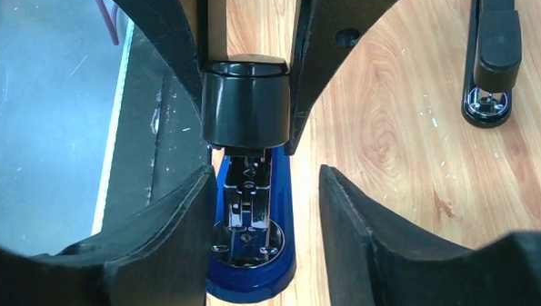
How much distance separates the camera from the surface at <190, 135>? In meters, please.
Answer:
Looks like 0.411 m.
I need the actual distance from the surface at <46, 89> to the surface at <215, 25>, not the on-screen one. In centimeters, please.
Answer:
About 47.6 cm apart.
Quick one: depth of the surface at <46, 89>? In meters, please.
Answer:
The depth is 0.515 m.
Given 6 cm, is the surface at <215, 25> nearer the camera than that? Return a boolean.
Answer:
false
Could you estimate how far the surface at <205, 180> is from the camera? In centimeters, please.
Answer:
I'd estimate 12.9 cm.
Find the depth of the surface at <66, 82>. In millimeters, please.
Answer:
Somewhere near 507 mm.
